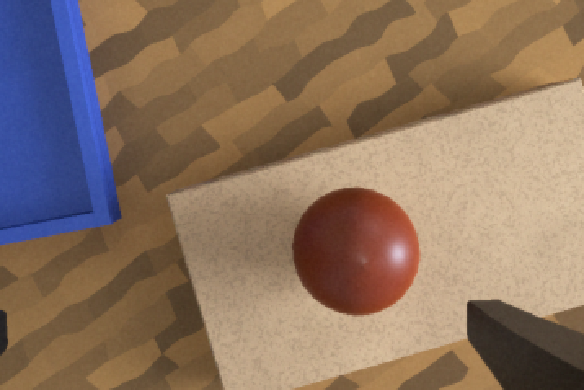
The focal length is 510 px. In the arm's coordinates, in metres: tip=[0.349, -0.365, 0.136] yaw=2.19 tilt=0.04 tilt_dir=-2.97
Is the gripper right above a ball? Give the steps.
Ball: pixel (356, 252)
Going straight down, the gripper lands at: (246, 260)
Offset right in the image ≈ 0.033 m
Offset up in the image ≈ 0.011 m
Image right, in the arm's axes = (cos(yaw), sin(yaw)) = (cos(2.19), sin(2.19)) = (-0.580, 0.814)
Image up, in the arm's axes = (-sin(yaw), cos(yaw)) = (-0.814, -0.580)
Move = offset right · image right + offset up · image up = 0.033 · (-0.580, 0.814) + 0.011 · (-0.814, -0.580) = (-0.028, 0.020) m
New position = tip + move = (0.349, -0.365) + (-0.028, 0.020) = (0.321, -0.345) m
Length of the move = √((-0.028)² + 0.020²) = 0.034 m
Lined up (within 0.02 m)? 0.034 ≥ 0.02, so no
